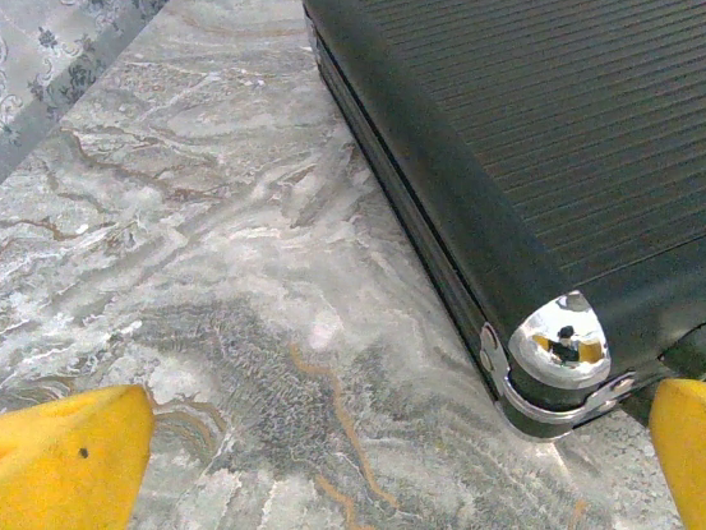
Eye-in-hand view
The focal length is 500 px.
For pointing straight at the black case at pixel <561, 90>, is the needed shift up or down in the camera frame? Up
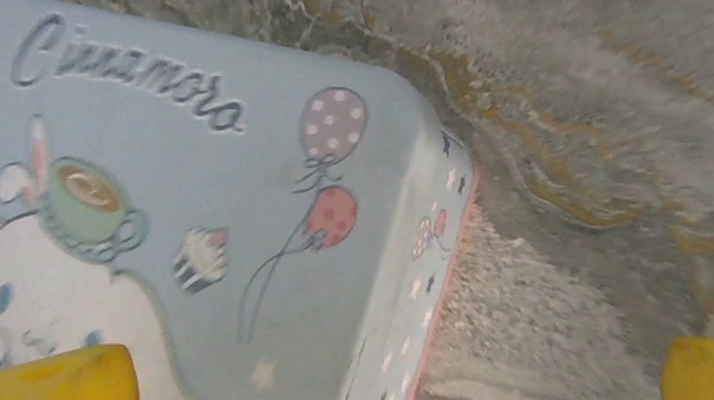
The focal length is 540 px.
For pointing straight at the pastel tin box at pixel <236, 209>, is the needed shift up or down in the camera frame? Up
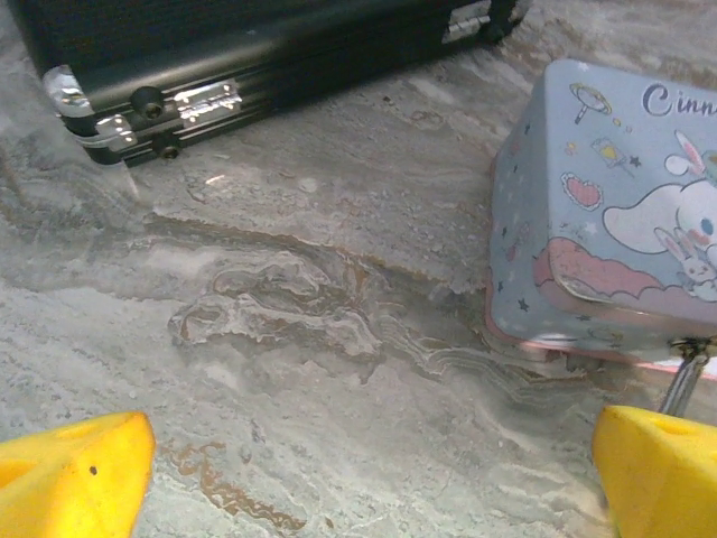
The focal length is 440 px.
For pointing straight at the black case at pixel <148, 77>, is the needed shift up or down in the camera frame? Up
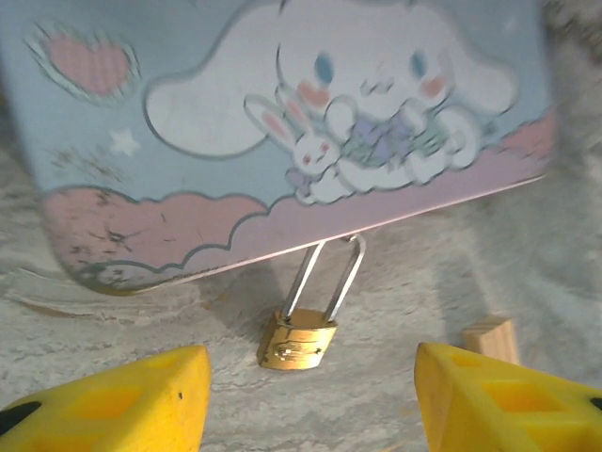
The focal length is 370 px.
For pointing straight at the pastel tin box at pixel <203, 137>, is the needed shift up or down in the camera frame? Up
